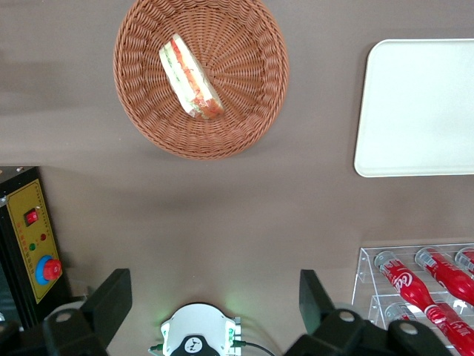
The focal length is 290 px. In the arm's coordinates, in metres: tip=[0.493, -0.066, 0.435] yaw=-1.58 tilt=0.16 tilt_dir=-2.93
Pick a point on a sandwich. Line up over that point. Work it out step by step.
Sandwich: at (198, 98)
Where the gripper would land: (223, 142)
Error right in the image ≈ -0.036 m
Error up in the image ≈ 0.084 m
Image right, in the arm's axes = (cos(yaw), sin(yaw)) = (cos(-1.58), sin(-1.58)) = (-0.009, -1.000)
Image up, in the arm's axes = (-sin(yaw), cos(yaw)) = (1.000, -0.009)
Move = error right × image right + error up × image up = -0.036 × (-0.009, -1.000) + 0.084 × (1.000, -0.009) = (0.084, 0.035) m
New position = tip + move = (0.493, -0.066) + (0.084, 0.035) = (0.577, -0.031) m
Length of the move = √(0.084² + 0.035²) = 0.091 m
Lined up to begin with (within 0.02 m)? 0.091 ≥ 0.02, so no
